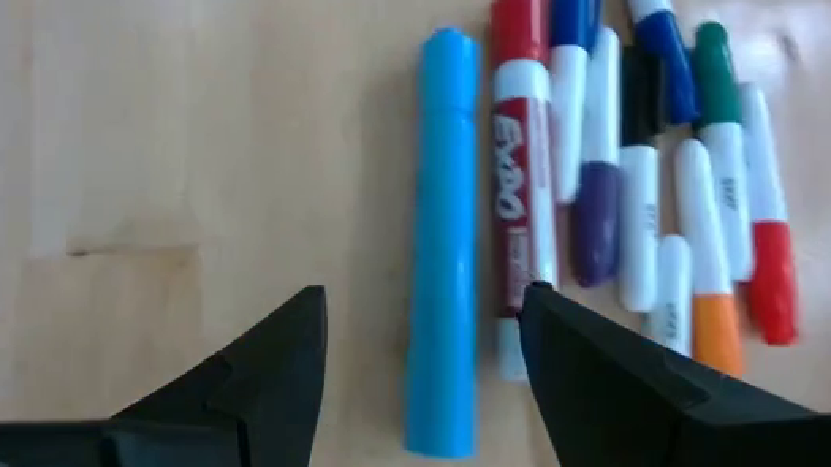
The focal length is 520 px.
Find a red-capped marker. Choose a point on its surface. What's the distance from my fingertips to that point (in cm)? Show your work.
Where the fingertips would meet: pixel (436, 316), depth ≈ 10.9 cm
Red-capped marker: pixel (523, 205), depth ≈ 14.3 cm
Ahead = object depth - fingertip depth = 14.3 - 10.9 = 3.4 cm
Right of the fingertips ≈ 2.7 cm
Down from the fingertips ≈ -2.5 cm
Straight-line distance = √(ahead² + right² + down²) = √(3.4² + 2.7² + (-2.5)²) = 5.0 cm
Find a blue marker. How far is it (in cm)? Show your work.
Position in the image: (442, 317)
Edges: (439, 456), (449, 29)
Size in pixels = √((449 - 439)² + (456 - 29)²) = 427 px
Real size ≈ 11.2 cm
Distance = focal length · real size / size in pixels = 520 · 11.2 / 427 = 13.6 cm
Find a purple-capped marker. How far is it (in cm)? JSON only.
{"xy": [597, 205], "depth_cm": 15.2}
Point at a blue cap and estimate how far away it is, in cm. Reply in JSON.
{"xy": [575, 0], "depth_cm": 16.6}
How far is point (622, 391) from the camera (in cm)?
7.3
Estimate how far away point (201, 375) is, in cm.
6.8
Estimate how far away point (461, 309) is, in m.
0.128
